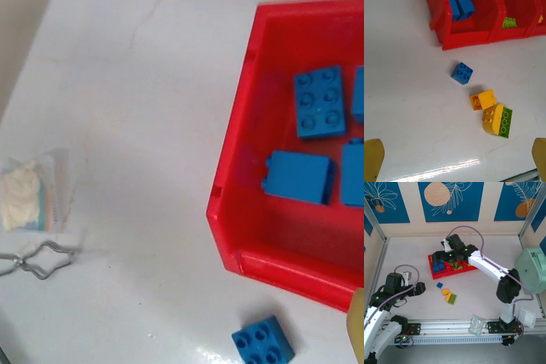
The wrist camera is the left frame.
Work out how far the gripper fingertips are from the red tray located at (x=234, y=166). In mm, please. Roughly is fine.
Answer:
151 millimeters
